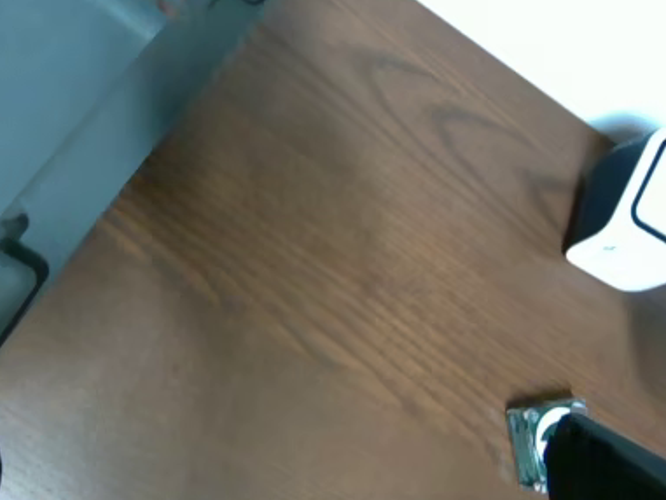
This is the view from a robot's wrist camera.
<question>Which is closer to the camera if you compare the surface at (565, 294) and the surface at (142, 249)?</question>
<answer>The closer one is the surface at (142, 249).</answer>
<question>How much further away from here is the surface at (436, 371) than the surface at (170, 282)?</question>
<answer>That's about 3.0 in.</answer>
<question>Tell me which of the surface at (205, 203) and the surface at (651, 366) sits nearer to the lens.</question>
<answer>The surface at (205, 203) is closer to the camera.</answer>
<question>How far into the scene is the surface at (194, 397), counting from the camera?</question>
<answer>14.9 in, roughly.</answer>
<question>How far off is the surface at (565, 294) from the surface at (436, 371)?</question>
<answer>~6.2 in</answer>
